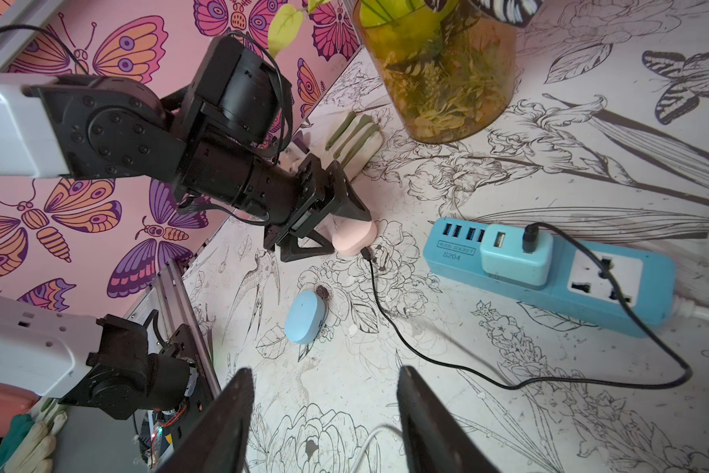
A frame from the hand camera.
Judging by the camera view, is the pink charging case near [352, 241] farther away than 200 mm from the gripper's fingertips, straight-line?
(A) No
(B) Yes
B
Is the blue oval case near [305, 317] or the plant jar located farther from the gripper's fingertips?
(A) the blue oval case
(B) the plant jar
B
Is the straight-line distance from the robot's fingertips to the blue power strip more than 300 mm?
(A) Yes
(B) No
B
